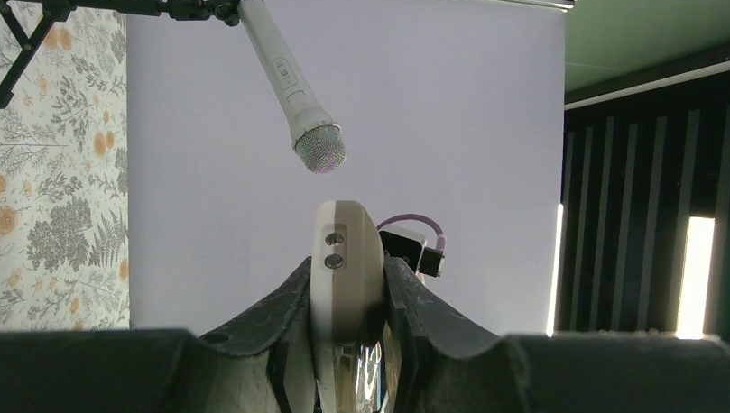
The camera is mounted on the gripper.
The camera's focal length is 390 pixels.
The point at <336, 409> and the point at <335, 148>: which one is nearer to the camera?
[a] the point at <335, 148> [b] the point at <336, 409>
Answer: [b] the point at <336, 409>
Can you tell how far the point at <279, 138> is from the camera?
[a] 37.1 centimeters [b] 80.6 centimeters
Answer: [b] 80.6 centimeters
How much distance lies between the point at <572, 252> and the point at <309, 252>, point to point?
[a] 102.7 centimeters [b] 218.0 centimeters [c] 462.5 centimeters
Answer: [b] 218.0 centimeters
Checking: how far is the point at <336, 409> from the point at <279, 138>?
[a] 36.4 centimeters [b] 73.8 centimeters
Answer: [b] 73.8 centimeters
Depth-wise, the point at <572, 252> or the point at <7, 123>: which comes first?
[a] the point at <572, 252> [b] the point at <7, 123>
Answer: [b] the point at <7, 123>
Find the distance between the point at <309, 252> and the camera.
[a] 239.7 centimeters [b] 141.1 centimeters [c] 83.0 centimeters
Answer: [c] 83.0 centimeters
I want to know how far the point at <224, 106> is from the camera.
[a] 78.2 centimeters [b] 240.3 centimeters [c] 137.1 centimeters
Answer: [a] 78.2 centimeters
